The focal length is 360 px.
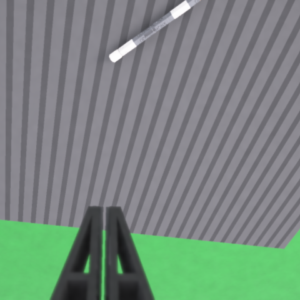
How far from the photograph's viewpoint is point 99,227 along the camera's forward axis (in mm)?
115

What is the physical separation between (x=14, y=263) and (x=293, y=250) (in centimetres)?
132.2

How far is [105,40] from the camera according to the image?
0.317 meters

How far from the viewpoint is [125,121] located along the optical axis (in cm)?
37.3

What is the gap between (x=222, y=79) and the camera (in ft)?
1.167

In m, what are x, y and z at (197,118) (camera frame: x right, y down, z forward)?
(0.048, -0.033, 0.381)

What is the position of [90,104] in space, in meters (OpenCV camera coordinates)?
(-0.060, -0.045, 0.356)

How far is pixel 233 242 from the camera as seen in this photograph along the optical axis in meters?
0.523

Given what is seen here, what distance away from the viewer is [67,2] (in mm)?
292

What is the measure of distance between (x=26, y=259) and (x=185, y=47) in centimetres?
156.9

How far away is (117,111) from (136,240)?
1337 millimetres

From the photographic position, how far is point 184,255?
1.728 m

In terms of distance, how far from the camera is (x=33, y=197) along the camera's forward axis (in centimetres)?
42.8
